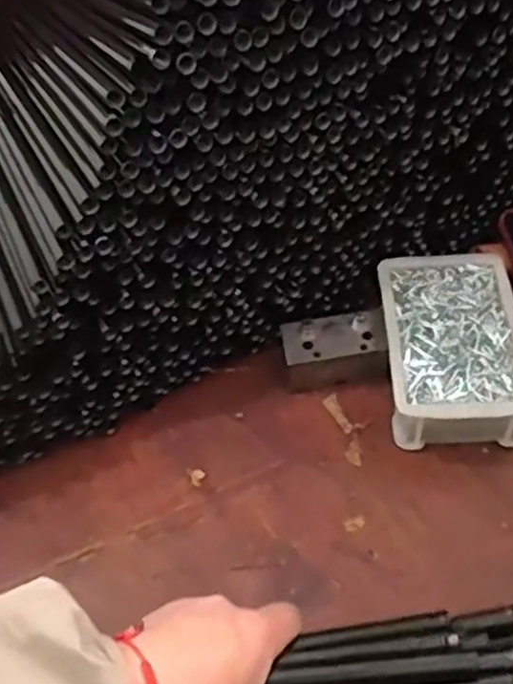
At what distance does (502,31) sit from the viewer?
498 millimetres

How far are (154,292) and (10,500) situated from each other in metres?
0.180

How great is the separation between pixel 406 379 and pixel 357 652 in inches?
7.26

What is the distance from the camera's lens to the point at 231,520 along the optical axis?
1.613 feet

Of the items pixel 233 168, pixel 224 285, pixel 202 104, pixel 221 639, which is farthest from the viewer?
pixel 224 285

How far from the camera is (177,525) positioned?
1.617 ft

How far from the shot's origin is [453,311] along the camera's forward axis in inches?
20.71

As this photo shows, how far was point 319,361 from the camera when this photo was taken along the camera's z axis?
0.528 metres

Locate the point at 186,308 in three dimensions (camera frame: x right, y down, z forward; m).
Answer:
(-0.050, -0.024, 0.515)

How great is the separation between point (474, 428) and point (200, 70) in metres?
0.306

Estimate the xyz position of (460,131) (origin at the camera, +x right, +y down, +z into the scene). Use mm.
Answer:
(155, -160, 540)

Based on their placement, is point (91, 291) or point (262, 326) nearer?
point (91, 291)

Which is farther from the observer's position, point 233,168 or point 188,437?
point 188,437

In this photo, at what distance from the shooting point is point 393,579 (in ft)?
1.495

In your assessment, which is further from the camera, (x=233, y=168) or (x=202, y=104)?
(x=233, y=168)

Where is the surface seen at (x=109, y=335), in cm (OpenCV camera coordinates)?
(-10.3, -0.5, 50.4)

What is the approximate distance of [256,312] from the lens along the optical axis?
0.542 metres

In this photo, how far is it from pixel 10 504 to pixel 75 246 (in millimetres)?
195

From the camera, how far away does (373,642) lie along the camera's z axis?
1.241ft

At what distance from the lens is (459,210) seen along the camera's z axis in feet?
1.922

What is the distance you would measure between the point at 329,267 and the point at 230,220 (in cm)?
10.3

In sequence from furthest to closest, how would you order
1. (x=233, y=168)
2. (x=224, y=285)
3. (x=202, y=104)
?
(x=224, y=285)
(x=233, y=168)
(x=202, y=104)

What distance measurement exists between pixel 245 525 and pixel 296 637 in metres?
0.107
